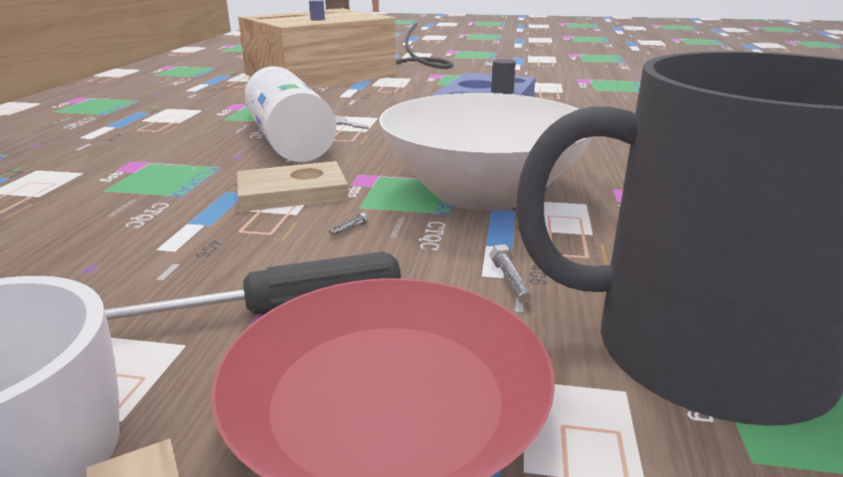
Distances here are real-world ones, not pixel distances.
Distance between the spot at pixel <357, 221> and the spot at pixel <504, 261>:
0.088 m
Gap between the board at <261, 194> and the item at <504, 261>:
0.108 m
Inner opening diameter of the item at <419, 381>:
0.104 m
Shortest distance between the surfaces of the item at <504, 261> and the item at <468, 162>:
0.040 m
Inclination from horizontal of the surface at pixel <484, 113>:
60 degrees
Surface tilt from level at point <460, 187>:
52 degrees
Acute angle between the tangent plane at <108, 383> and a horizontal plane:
85 degrees
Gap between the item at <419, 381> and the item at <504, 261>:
0.028 m
